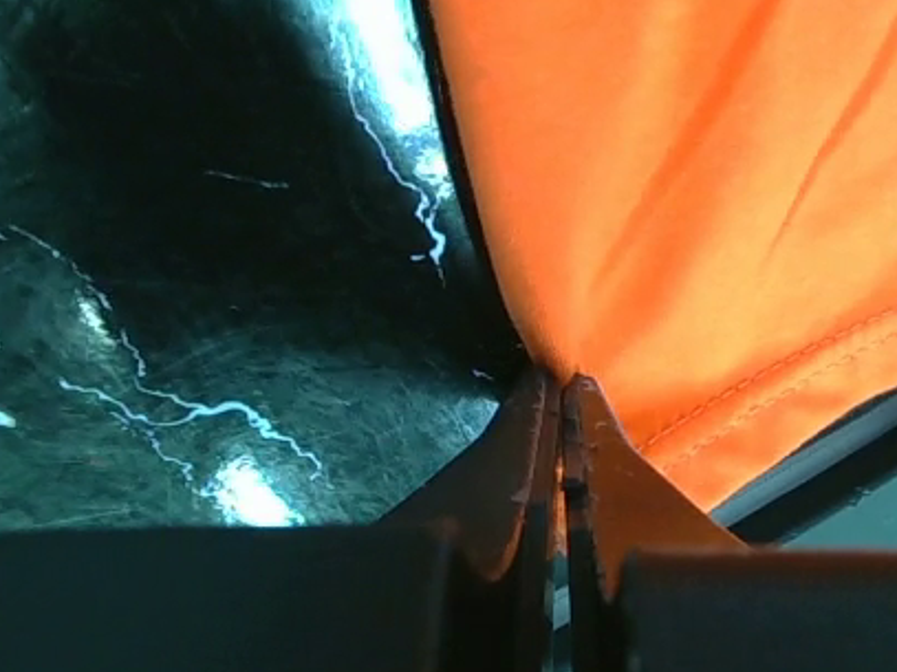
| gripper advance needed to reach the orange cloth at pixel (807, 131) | 2.9 centimeters |
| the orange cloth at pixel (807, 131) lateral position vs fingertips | right by 4.0 centimeters |
